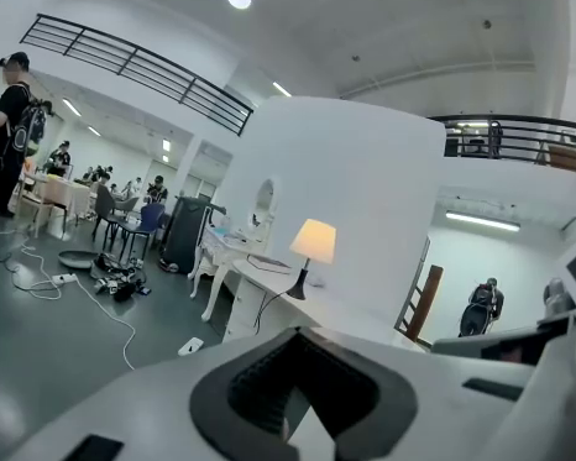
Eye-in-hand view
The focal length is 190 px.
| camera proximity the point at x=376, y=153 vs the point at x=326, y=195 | the point at x=376, y=153 |
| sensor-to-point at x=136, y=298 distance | 1.39 m |
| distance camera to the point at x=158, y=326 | 1.19 m |
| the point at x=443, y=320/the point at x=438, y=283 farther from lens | the point at x=443, y=320 |
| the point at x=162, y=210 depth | 2.34 m |
